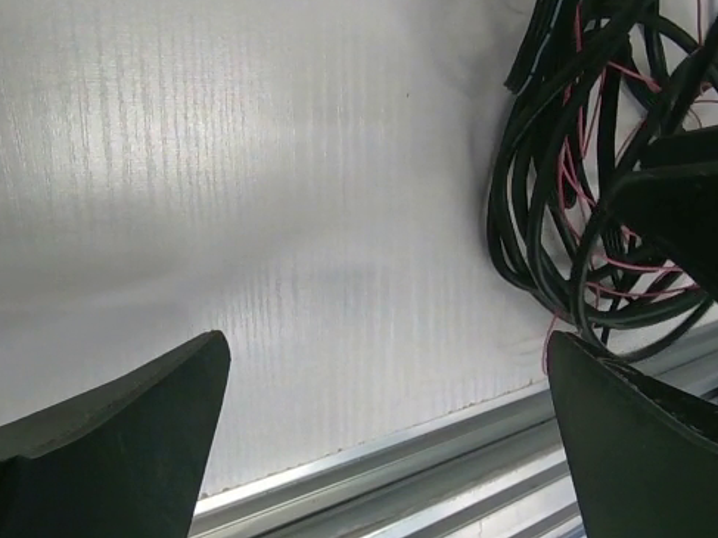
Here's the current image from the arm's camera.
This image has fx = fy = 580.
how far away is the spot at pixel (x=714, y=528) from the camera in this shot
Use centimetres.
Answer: About 7.0 cm from the camera.
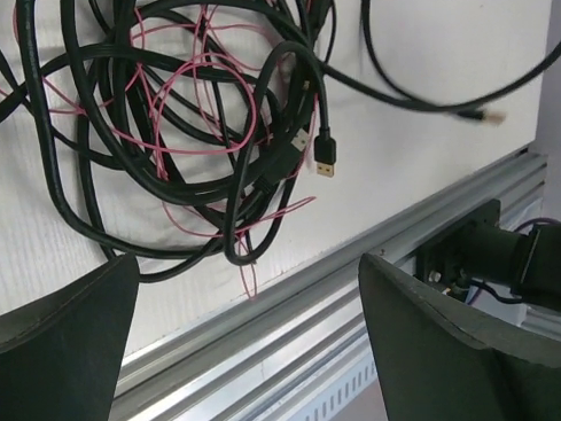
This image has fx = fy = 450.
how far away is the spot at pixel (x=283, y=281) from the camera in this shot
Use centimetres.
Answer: About 33.4 cm from the camera.
